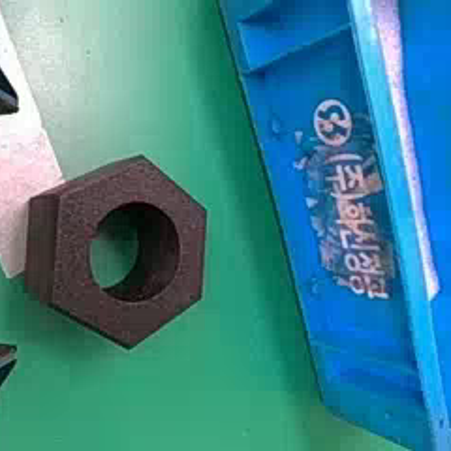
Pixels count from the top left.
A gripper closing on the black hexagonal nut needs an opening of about 9 centimetres.
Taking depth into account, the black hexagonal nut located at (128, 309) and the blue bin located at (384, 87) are 19 centimetres apart.
